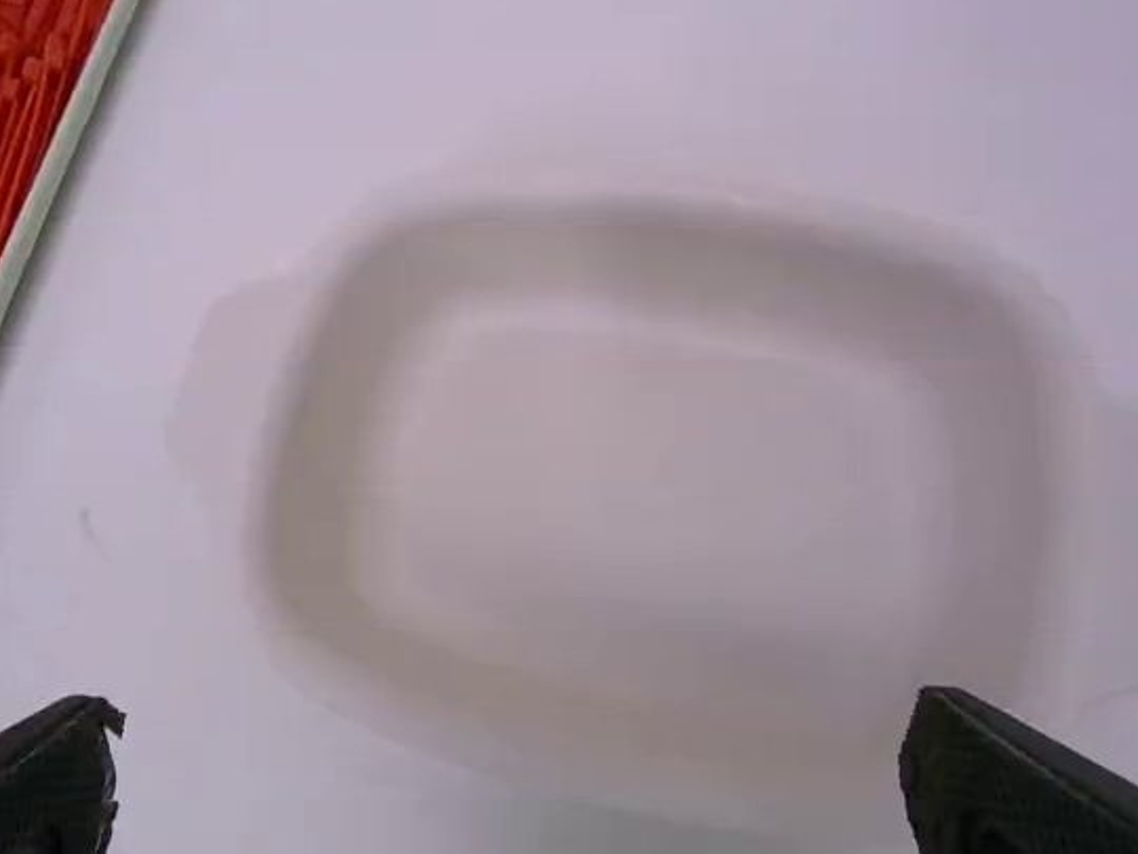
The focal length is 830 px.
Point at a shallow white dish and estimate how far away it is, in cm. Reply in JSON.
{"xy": [648, 486], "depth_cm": 22.8}
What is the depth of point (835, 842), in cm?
19.6
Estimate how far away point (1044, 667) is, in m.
0.166
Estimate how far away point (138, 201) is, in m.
0.287
